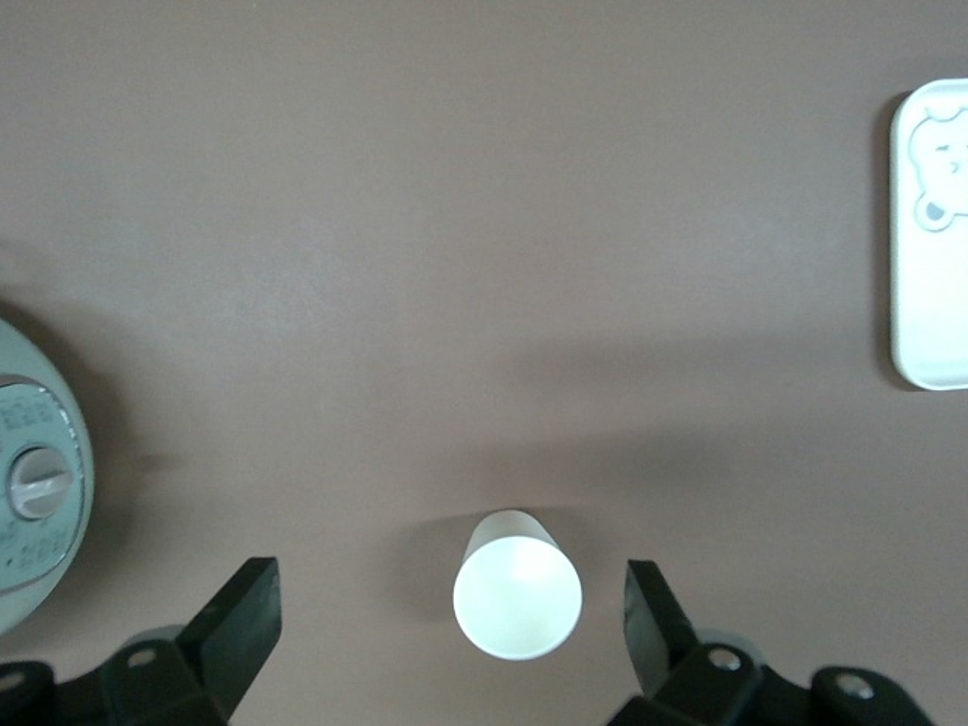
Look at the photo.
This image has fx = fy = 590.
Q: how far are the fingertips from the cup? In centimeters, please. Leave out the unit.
19.4
